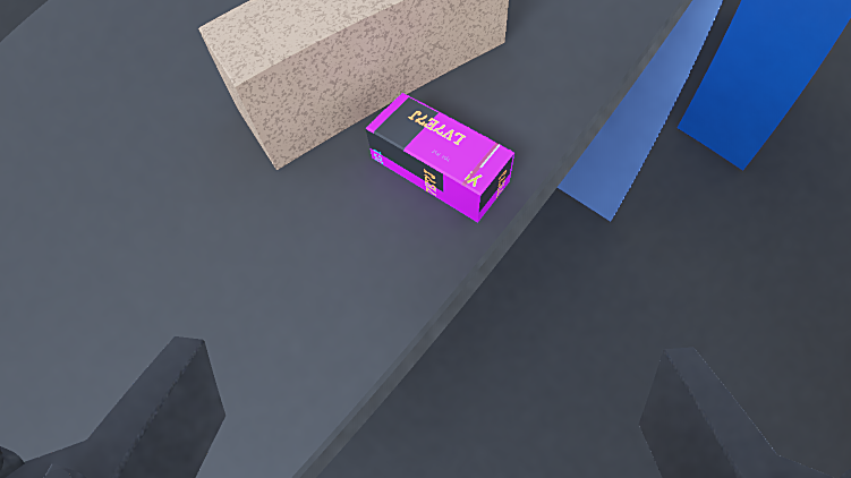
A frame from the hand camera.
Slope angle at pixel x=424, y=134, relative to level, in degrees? 0°
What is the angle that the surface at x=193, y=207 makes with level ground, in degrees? 0°
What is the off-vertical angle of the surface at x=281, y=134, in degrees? 0°
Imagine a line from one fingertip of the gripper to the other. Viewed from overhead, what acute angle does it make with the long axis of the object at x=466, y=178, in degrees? 35°
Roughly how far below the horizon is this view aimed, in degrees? 63°
